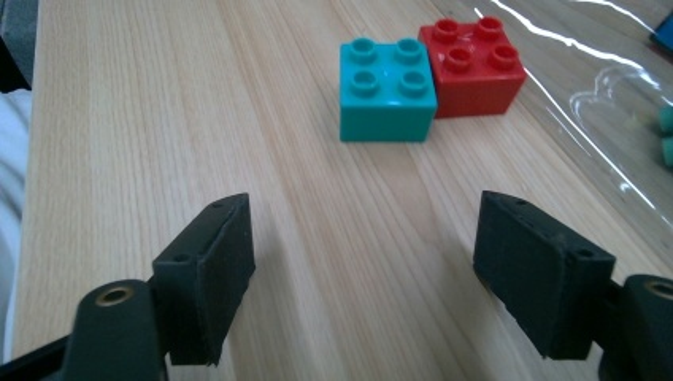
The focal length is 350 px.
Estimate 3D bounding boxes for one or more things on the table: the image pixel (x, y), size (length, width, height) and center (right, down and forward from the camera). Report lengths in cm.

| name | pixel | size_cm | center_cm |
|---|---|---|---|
| teal toy block | [386, 91] | [3.1, 3.1, 2.3] | [1.6, -3.5, 12.4] |

